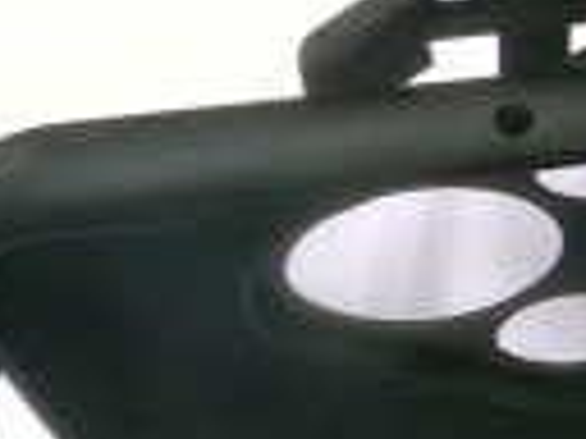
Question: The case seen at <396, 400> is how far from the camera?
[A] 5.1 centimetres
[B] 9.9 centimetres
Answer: B

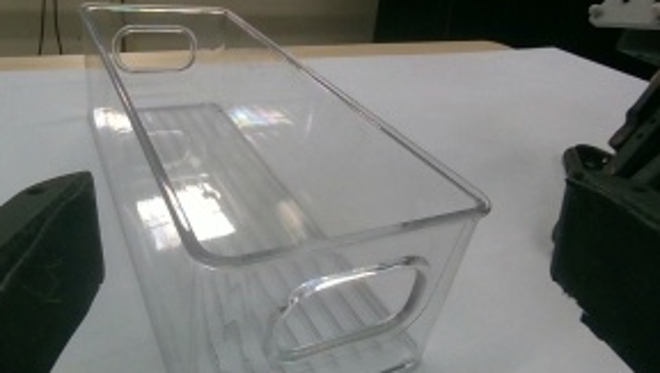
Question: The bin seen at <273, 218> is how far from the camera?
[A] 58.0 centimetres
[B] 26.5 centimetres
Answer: B

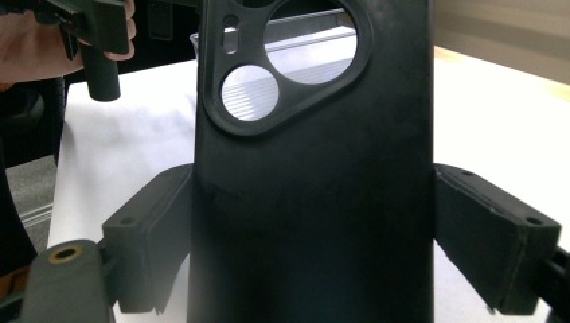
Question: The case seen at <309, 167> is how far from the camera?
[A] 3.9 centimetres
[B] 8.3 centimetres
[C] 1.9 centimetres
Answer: B

